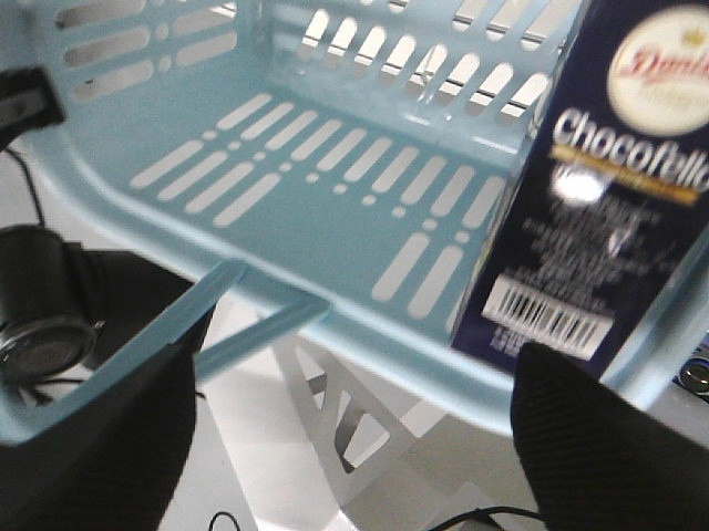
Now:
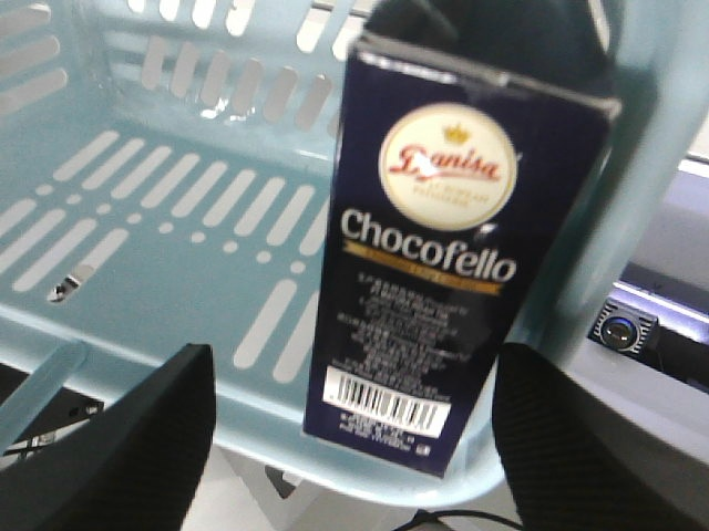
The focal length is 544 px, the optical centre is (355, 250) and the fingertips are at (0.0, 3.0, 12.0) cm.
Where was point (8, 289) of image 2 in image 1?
[182, 209]
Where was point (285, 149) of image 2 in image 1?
[419, 123]
